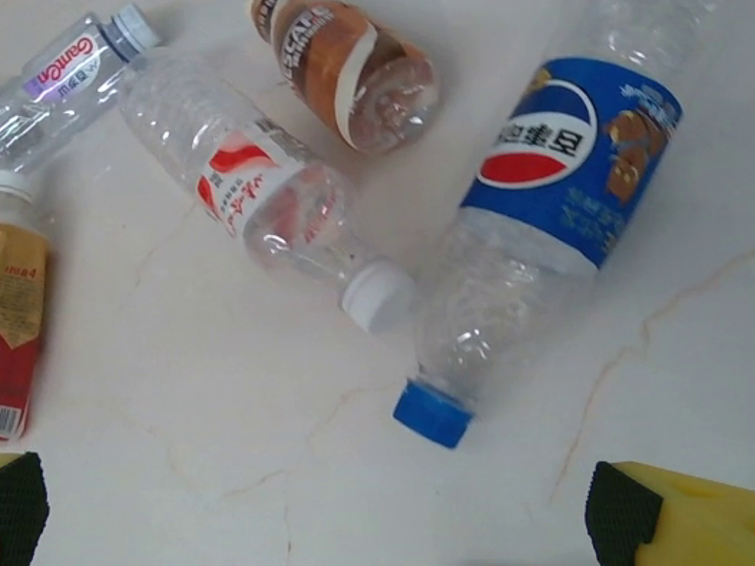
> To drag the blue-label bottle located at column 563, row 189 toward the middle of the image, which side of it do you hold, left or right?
left
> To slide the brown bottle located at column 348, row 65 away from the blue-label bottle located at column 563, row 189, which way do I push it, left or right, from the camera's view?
left
